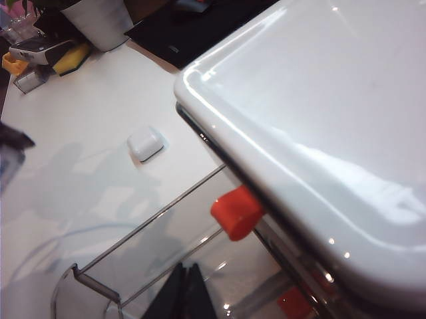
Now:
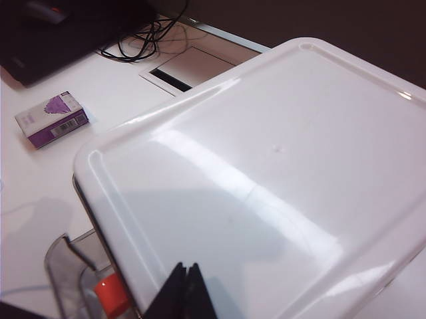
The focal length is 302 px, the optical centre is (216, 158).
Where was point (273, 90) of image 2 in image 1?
out of view
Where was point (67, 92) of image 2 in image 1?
hidden
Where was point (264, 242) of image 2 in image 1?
out of view
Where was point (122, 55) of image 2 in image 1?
hidden
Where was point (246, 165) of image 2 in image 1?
out of view
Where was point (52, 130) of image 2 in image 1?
hidden
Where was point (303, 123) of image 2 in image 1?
out of view
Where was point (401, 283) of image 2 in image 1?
out of view
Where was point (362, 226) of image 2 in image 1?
out of view
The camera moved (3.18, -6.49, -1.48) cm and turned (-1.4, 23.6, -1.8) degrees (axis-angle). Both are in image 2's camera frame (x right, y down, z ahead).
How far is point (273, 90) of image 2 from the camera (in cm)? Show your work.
In image 1: out of view, so can't triangulate
Estimated depth ≈ 16.8 cm
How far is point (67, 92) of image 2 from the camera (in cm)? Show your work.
In image 1: hidden, so can't triangulate
Estimated depth ≈ 41.8 cm
